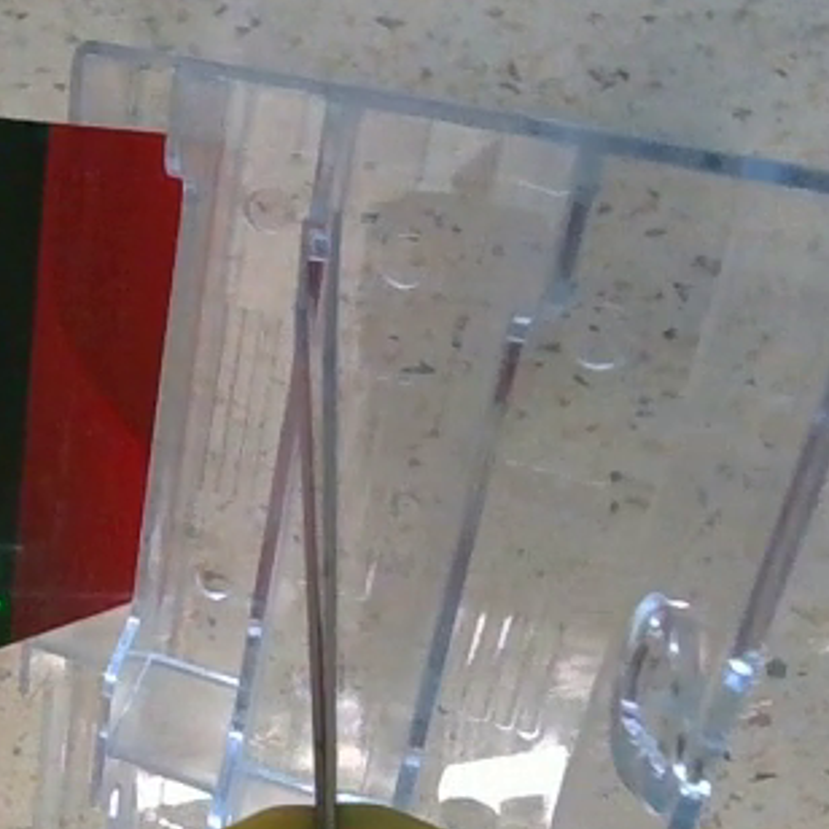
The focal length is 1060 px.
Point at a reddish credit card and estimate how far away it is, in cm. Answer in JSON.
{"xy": [57, 216], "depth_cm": 15.4}
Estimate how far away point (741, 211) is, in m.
0.162
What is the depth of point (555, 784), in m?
0.199
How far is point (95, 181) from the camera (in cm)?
15.7
